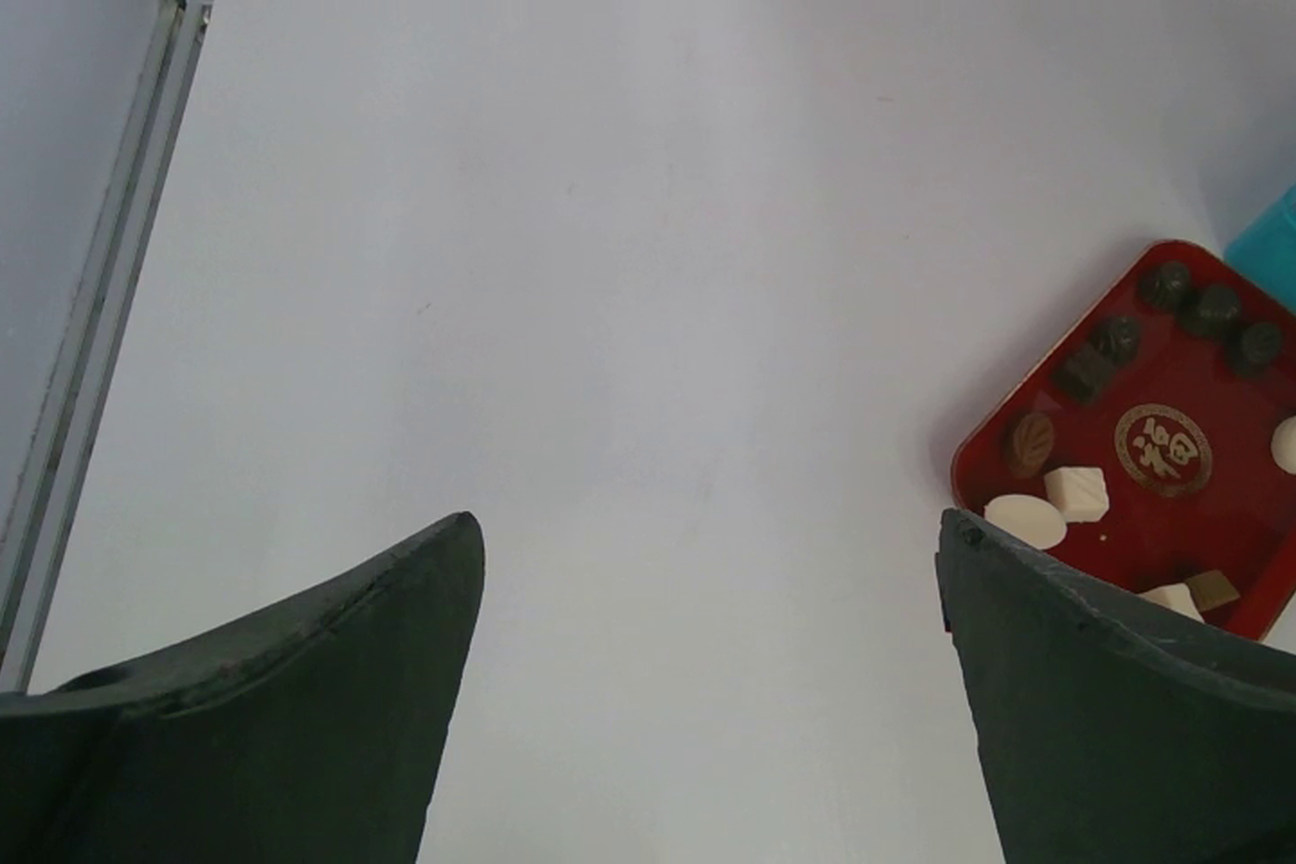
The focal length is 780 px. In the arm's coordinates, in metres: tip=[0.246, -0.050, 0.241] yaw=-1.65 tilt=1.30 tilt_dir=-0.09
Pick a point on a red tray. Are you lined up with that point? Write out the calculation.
Red tray: at (1244, 522)
Where the gripper would land if lowered vertically: (683, 673)
Gap right in the picture ≈ 0.299 m
Gap up in the picture ≈ 0.079 m
Picture right, in the arm's axes = (cos(yaw), sin(yaw)) = (cos(-1.65), sin(-1.65)) = (-0.079, -0.997)
Picture up, in the arm's axes = (-sin(yaw), cos(yaw)) = (0.997, -0.079)
Move = gap right · picture right + gap up · picture up = 0.299 · (-0.079, -0.997) + 0.079 · (0.997, -0.079) = (0.055, -0.304) m
Goal = tip + move = (0.246, -0.050) + (0.055, -0.304) = (0.301, -0.354) m
Distance to move = √(0.055² + (-0.304)²) = 0.309 m
Lined up (within 0.02 m)? 0.309 ≥ 0.02, so no
